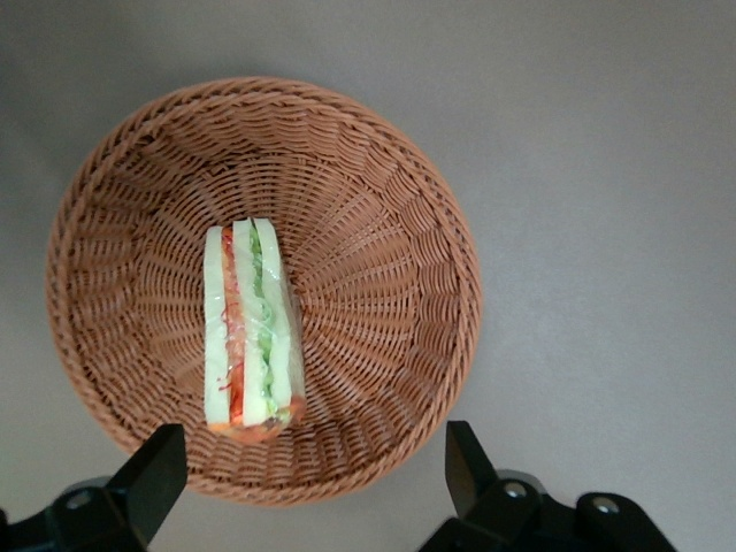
> Moving the sandwich near (254, 368) away from the photo's centre by pulling: which side is the puller on, right or left?
1: left
2: right
1
> Does the sandwich near (254, 368) lie within pixel columns 0 to width / 2?
1: yes
2: no
1
